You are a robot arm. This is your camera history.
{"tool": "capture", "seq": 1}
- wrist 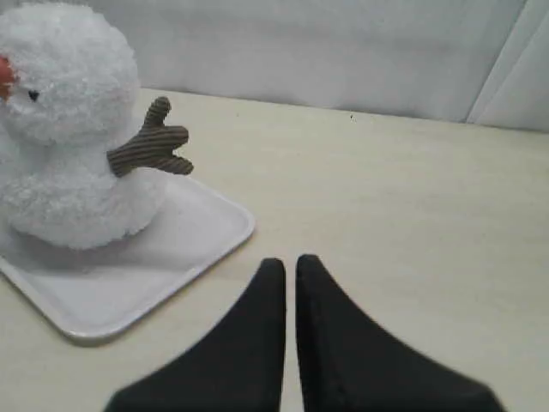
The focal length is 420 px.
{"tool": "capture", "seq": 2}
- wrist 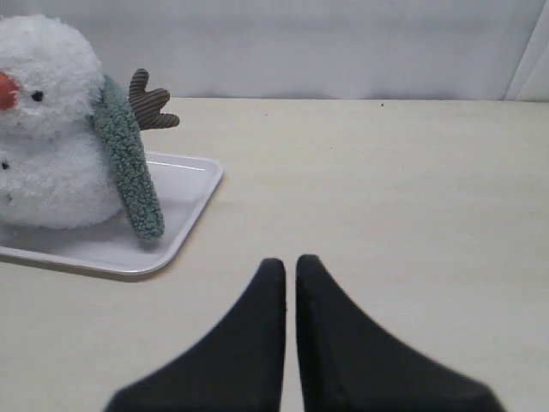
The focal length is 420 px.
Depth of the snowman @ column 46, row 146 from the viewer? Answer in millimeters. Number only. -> 351
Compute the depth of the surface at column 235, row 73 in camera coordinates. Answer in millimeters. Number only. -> 685
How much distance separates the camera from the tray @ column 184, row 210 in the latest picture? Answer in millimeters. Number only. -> 442
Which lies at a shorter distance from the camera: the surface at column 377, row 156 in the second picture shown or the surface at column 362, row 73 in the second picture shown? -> surface at column 377, row 156 in the second picture shown
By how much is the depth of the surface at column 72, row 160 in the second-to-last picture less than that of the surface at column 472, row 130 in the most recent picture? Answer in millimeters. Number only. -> 297
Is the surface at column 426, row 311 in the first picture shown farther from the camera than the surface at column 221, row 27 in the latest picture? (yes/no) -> no
